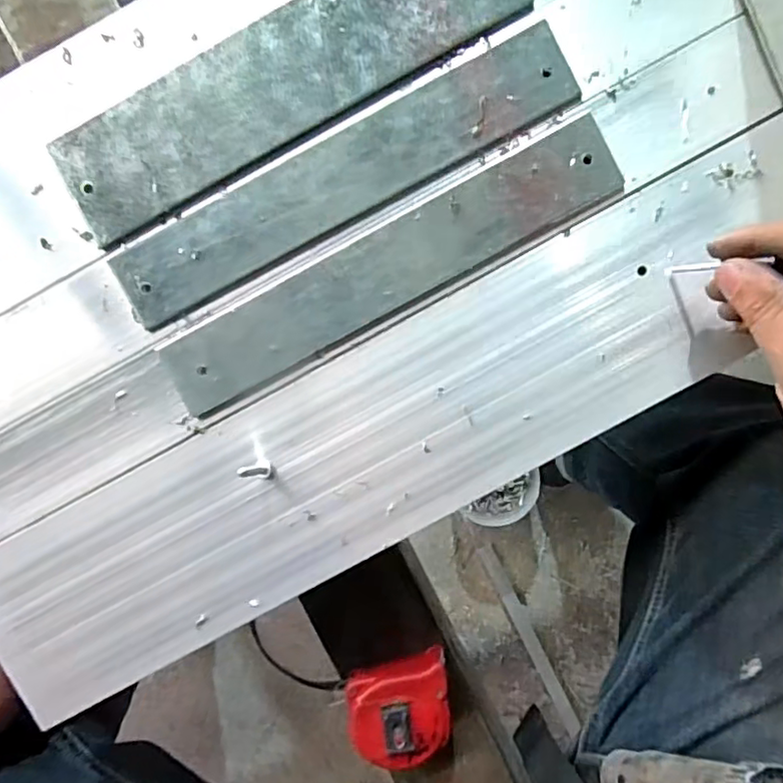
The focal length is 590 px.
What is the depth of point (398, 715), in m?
0.382
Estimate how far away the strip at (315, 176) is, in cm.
29.7
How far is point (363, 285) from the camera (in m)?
0.299
